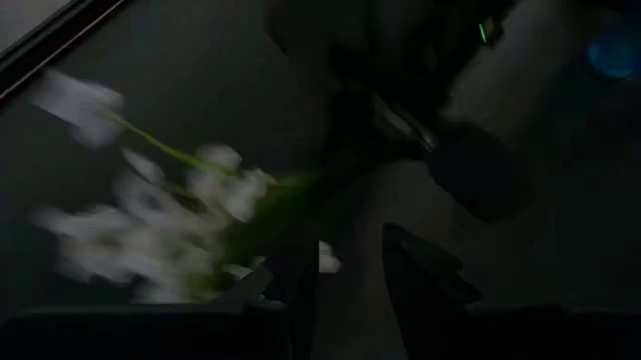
**What distance is the blurred blooms at column 150, row 230 from the camera at in inches?**
Maybe 12.4 inches.

**What distance is point column 525, row 281 from the camera at in inches?**
Maybe 13.0 inches.

**What distance is point column 480, row 85 from the camera at in inches?**
Maybe 16.1 inches.

**What distance is point column 166, row 287 from the camera at in inches?**
Maybe 11.8 inches.

**What distance is point column 550, row 18 from the camera at in inches?**
Maybe 18.1 inches.

**What distance is point column 582, row 55 from the camera at in inches?**
Maybe 17.3 inches.

**Compare point column 47, row 296 with point column 538, row 192: which one is closer to the camera?**
It's point column 47, row 296.

